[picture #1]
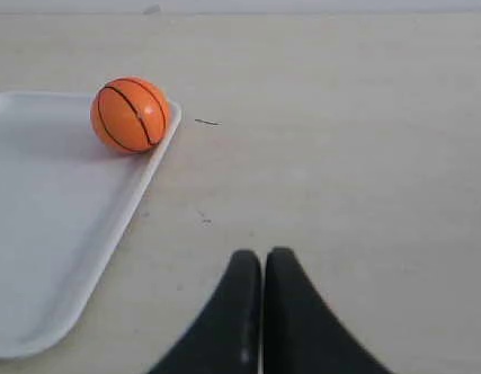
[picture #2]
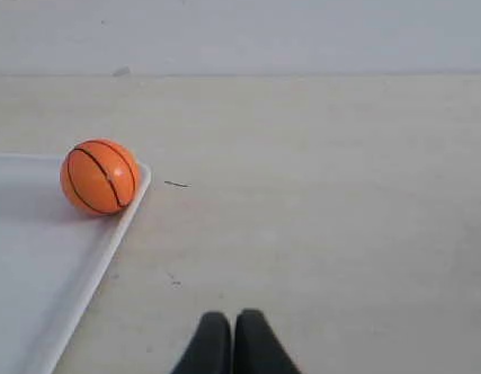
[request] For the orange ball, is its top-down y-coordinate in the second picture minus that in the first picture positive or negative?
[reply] positive
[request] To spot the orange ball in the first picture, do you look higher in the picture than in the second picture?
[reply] yes
